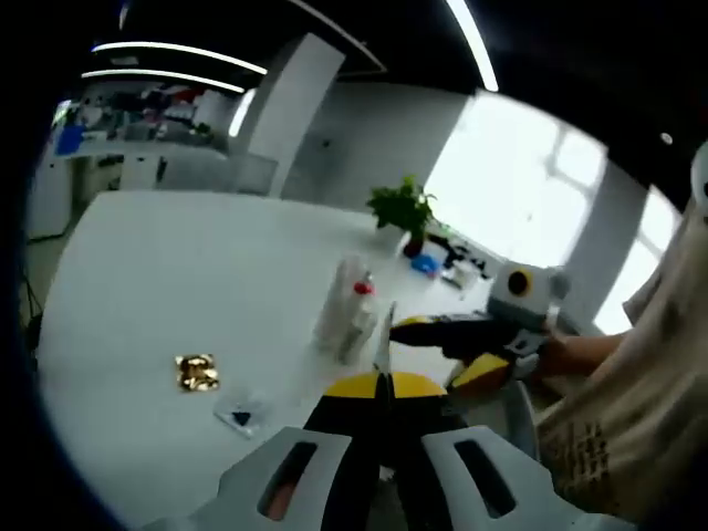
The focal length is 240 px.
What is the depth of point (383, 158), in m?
2.588
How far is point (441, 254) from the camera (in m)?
1.079
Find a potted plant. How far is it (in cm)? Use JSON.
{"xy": [402, 207], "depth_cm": 107.1}
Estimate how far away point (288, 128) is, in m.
2.262
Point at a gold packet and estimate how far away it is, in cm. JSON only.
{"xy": [197, 375], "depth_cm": 23.2}
